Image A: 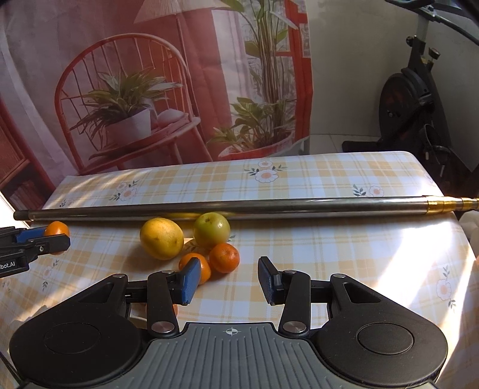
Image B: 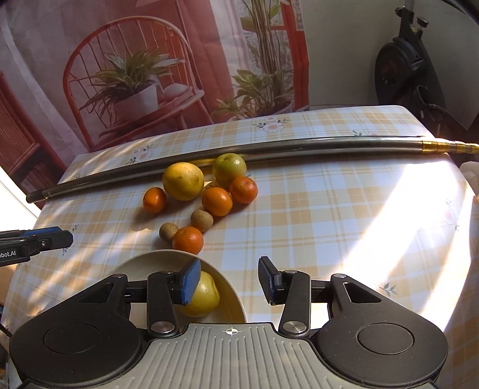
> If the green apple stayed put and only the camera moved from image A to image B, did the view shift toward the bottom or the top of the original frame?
The bottom
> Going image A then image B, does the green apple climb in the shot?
Yes
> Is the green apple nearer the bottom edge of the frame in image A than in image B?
Yes
